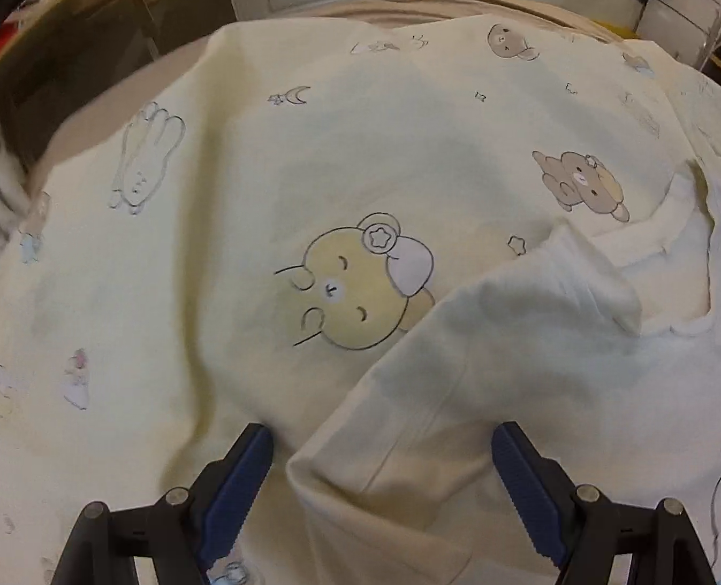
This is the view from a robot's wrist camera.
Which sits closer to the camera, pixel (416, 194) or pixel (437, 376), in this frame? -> Pixel (437, 376).
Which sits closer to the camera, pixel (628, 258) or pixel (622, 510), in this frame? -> Pixel (622, 510).
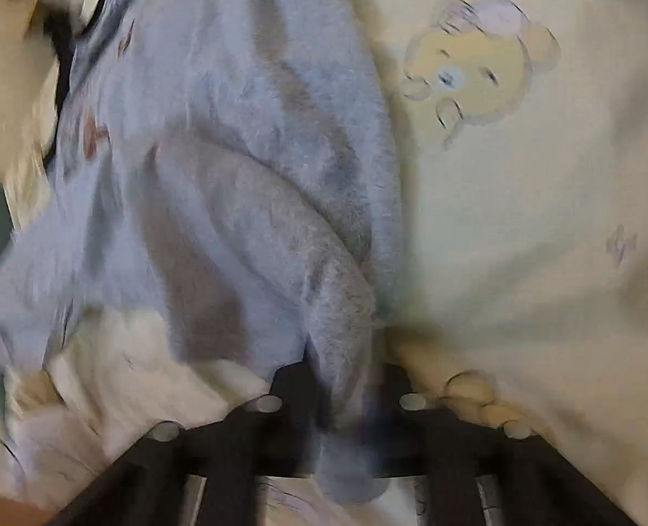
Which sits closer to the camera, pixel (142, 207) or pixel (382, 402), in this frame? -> Pixel (382, 402).
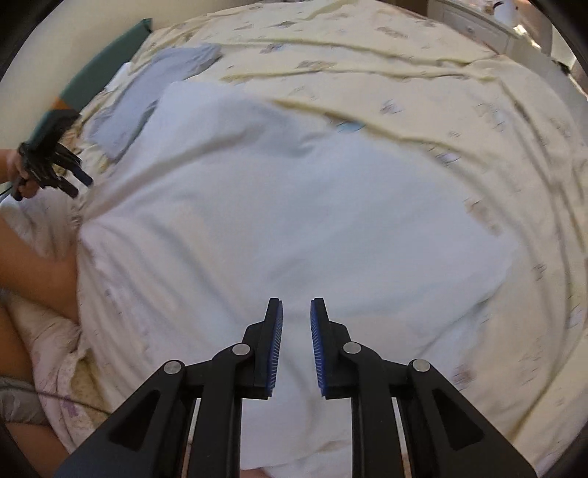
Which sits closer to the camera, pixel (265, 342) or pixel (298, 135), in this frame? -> Pixel (265, 342).
